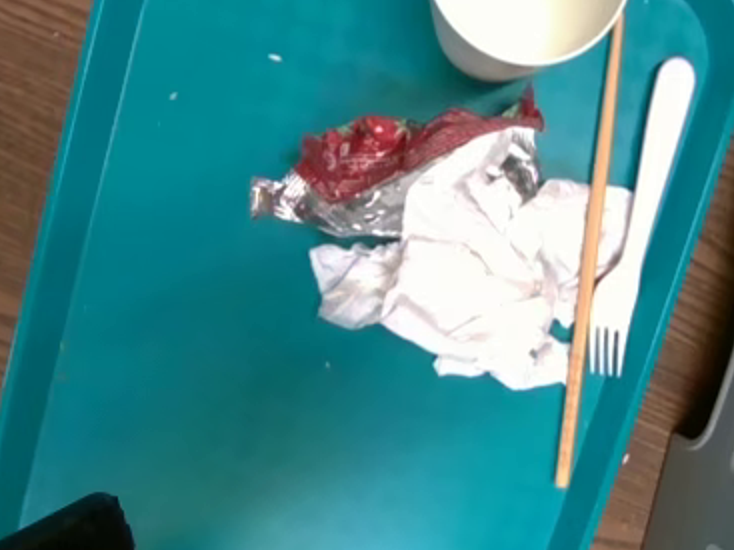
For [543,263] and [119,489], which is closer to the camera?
[543,263]

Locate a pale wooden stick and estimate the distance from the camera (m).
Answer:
(591,259), 0.313 m

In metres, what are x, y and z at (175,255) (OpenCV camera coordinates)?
(-0.092, -0.009, 0.329)

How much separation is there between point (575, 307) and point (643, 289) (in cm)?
3.6

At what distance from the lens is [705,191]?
301 mm

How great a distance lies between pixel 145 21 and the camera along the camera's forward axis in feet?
1.043

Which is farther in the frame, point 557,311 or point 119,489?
point 119,489

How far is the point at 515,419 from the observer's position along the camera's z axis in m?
0.330

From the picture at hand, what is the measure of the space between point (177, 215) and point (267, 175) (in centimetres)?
4.8

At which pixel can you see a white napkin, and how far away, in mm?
(459, 269), 289 mm

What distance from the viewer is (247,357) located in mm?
332

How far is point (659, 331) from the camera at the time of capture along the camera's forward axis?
0.310 metres

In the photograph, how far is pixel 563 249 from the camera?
0.313 meters

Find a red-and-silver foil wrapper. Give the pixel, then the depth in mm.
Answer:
(389, 151), 279 mm

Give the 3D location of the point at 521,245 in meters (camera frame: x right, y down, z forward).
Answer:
(0.071, -0.014, 0.294)

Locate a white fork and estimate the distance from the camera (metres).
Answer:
(655, 179), 0.309 metres

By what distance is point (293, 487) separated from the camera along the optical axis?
33.9cm

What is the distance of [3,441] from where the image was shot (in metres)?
0.329

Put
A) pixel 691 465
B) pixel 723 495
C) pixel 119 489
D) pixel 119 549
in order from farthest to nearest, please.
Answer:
pixel 119 489 → pixel 691 465 → pixel 723 495 → pixel 119 549

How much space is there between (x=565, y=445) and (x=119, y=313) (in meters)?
0.235

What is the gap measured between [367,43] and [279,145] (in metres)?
0.064
